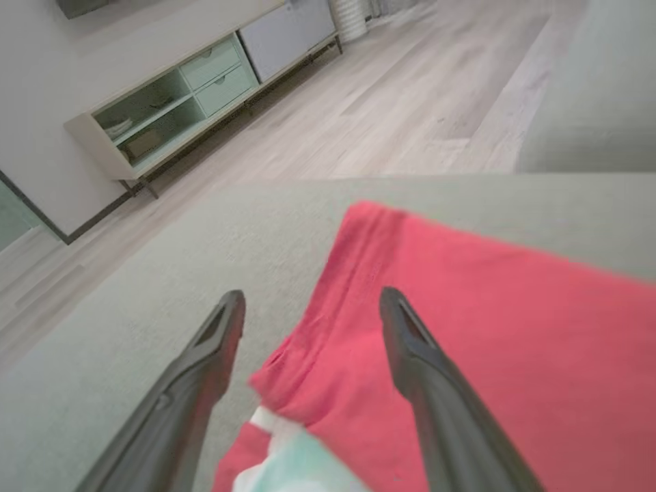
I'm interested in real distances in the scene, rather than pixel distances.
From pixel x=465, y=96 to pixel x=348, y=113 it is fifty-five centimetres.
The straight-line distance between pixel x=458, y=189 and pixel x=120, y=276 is thirty-nine centimetres.
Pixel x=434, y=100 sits one hundred forty-one centimetres from the camera.
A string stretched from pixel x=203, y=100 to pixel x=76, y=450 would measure two hundred one centimetres.
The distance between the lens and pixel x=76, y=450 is twenty-one centimetres.
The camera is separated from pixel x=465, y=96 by one hundred thirty-four centimetres.
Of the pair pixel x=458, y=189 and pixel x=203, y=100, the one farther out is pixel x=203, y=100.
